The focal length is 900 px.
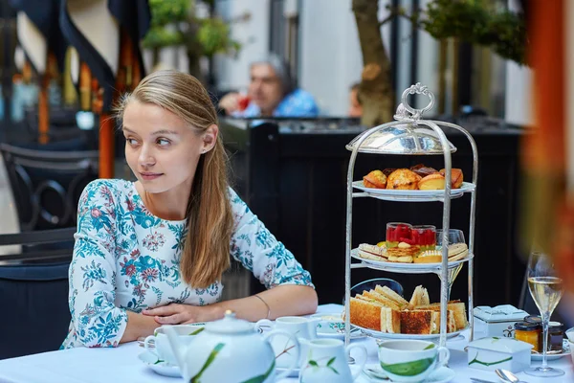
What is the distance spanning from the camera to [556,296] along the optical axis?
6.61 ft

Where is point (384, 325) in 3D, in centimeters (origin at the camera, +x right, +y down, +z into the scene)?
(21, 29, 195)

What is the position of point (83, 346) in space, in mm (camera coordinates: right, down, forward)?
(-483, 367, 2145)

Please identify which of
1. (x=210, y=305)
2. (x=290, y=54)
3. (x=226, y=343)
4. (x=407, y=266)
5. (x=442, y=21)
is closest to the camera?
(x=226, y=343)

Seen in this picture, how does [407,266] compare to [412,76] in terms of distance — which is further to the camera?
[412,76]

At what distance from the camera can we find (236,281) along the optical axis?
5.28m

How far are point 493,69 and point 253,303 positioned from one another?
527 cm

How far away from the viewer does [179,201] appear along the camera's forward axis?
254 cm

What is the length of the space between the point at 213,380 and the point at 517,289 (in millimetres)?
3161

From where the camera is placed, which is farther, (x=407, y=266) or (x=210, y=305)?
(x=210, y=305)

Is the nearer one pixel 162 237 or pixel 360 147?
pixel 360 147

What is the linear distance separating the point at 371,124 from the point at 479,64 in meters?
3.20

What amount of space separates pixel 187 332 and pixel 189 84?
2.89ft

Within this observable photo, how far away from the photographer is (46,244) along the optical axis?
2.96 m

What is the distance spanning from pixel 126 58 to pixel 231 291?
1645 millimetres

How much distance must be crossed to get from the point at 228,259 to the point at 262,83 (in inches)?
217

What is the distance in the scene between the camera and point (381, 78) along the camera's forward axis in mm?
4633

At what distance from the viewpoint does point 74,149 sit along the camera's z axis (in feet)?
22.3

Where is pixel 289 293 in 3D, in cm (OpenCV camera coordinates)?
(1, 29, 254)

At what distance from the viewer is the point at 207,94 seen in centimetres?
256

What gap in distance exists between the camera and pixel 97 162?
609 cm

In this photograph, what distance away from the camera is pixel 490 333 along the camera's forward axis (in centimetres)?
221

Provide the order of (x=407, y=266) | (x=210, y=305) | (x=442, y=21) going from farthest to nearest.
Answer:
(x=442, y=21) → (x=210, y=305) → (x=407, y=266)
